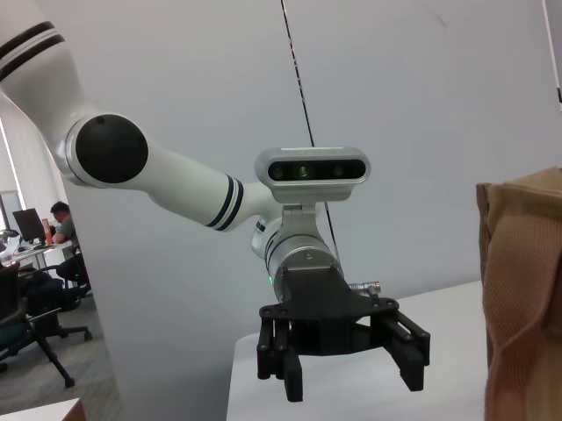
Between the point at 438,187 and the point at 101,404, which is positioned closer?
the point at 438,187

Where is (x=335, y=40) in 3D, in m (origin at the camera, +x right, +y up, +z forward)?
(0.080, 0.281, 0.878)

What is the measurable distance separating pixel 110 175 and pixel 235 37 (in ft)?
1.55

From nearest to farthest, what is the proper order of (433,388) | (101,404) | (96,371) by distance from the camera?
1. (433,388)
2. (101,404)
3. (96,371)

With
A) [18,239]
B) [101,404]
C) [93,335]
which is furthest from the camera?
[18,239]

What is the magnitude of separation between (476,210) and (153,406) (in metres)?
0.64

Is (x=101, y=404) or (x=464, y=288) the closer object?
(x=464, y=288)

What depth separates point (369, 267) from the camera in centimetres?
91.9

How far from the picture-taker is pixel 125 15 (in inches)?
33.26

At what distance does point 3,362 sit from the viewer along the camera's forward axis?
13.209 feet

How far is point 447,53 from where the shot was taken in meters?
0.90

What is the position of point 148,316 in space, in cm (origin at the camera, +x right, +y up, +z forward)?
(-22.8, -17.3, 88.1)

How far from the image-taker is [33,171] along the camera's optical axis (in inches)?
214.88

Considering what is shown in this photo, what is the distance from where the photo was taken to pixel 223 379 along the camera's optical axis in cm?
90.3

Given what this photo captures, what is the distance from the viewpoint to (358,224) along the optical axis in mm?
912

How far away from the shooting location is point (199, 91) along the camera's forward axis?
0.87 metres

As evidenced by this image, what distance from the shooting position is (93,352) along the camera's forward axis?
384.2cm

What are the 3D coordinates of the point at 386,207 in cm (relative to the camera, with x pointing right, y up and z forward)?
(17.2, 0.7, 91.4)

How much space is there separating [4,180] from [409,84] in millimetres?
5206

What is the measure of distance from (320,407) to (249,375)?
0.16 m

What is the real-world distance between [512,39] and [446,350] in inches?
21.66

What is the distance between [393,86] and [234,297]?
17.51 inches

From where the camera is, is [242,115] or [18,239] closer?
[242,115]
